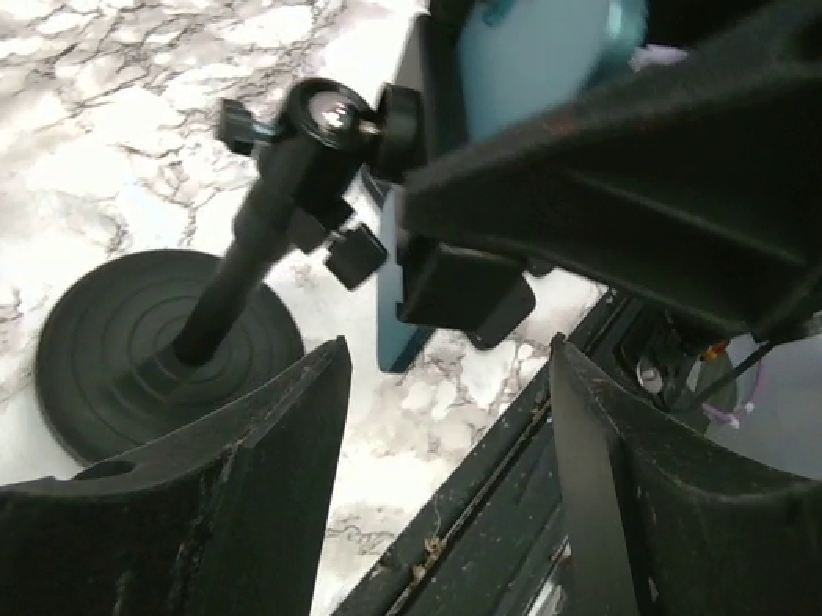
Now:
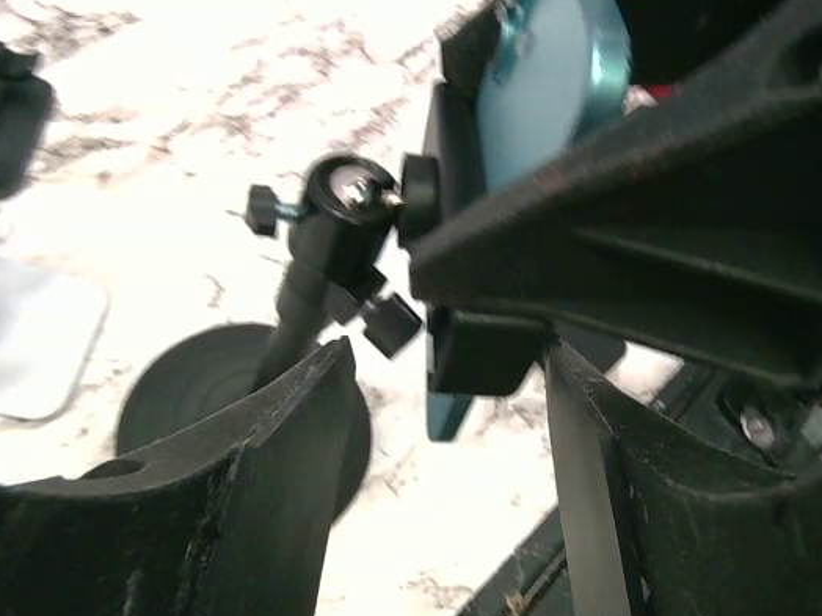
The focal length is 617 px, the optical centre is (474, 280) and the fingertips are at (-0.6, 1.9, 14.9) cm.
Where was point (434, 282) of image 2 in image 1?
[426, 213]
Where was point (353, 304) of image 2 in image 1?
[320, 233]
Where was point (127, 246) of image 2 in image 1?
[9, 178]
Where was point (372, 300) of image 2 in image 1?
[338, 230]
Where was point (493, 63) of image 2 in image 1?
[486, 4]
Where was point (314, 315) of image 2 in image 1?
[275, 242]
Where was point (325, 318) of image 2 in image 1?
[287, 246]
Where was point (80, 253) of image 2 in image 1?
out of view
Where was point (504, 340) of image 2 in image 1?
[481, 274]
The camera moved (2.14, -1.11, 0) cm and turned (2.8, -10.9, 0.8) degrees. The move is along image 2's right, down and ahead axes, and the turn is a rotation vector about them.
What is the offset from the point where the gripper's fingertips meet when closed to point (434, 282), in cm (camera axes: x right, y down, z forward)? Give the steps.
Same point in image 1: (426, 213)
Lens distortion: small
Without the rotation = (426, 213) rotated by (-2.8, 10.9, -0.8) degrees = (543, 243)
Parallax in x = 543 − 434 = 109 px
Pixels from centre = 543 − 474 = 69 px
Depth = (focal length × move right − pixels from centre × move ahead) / parallax = (617 × 2.14 − 69 × 0) / 109 = (1320.38 − 0) / 109 = 1320.38 / 109 = 12.1 cm
Right of the camera = (x − centre x) × depth / focal length = (434 − 474) × 12.1 / 617 = -0.8 cm
Down from the camera = (y − centre y) × depth / focal length = (282 − 280) × 12.1 / 617 = 0.0 cm
From the fingertips = (right, down, depth) − fingertips = (-0.8, 0.0, 12.1) − (-0.6, 1.9, 14.9) = (-0.2, -1.9, -2.8) cm
Between the fingers? no
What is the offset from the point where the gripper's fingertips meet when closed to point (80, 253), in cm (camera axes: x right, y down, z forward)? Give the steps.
Same point in image 1: out of view, so can't triangulate
Depth ≈ 29.4 cm
Right of the camera ≈ -19.0 cm
Down from the camera ≈ -1.3 cm
From the fingertips = (right, down, depth) − fingertips = (-19.0, -1.3, 29.4) − (-0.6, 1.9, 14.9) = (-18.4, -3.2, 14.5) cm
Between the fingers? no
